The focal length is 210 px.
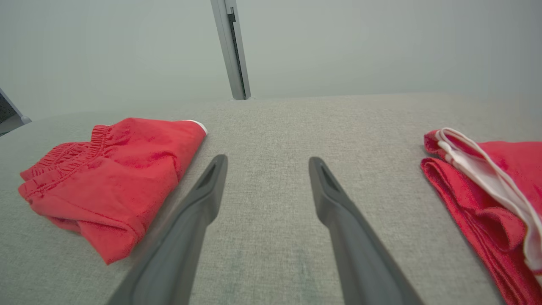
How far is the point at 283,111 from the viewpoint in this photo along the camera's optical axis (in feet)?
1.11

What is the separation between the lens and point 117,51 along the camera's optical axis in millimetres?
650

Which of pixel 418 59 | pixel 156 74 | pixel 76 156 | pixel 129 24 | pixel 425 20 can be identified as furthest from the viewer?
pixel 156 74

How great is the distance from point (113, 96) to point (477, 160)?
0.98 m

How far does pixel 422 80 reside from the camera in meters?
0.58

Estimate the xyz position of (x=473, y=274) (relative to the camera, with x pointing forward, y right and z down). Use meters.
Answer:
(0.129, 0.136, 0.083)

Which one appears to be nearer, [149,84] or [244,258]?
[244,258]

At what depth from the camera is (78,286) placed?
0.15m

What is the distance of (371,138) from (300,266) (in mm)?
174

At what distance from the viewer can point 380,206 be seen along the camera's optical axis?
0.17 meters

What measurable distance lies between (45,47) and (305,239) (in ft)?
3.39

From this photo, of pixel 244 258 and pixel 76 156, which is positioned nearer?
pixel 244 258

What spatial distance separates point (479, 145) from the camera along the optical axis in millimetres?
199

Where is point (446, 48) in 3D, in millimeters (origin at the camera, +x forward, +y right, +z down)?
(524, 468, -265)

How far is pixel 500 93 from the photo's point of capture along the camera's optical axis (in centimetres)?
56.2

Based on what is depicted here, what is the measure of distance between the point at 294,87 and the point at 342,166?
0.49 m

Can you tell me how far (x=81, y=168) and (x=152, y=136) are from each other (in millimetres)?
75

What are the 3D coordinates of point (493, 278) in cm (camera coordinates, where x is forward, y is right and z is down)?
(12.2, 14.4, 8.3)

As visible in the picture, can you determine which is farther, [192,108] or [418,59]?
[418,59]

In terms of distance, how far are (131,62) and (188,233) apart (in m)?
0.80

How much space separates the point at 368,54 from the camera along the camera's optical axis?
565 mm

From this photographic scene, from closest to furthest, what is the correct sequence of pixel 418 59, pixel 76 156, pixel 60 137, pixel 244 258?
pixel 244 258, pixel 76 156, pixel 60 137, pixel 418 59

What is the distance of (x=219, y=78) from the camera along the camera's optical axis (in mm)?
670
